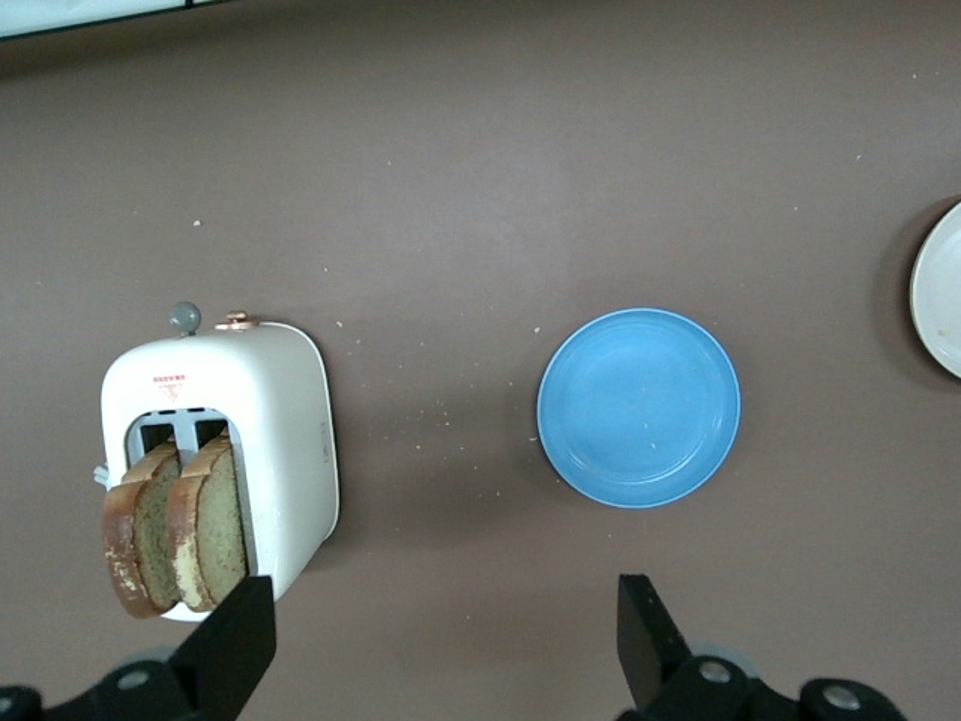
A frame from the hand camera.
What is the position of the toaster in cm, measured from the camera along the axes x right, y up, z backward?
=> (-17.4, -0.9, -42.7)
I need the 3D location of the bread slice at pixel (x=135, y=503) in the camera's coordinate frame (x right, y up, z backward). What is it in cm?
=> (-23.0, -9.0, -38.0)
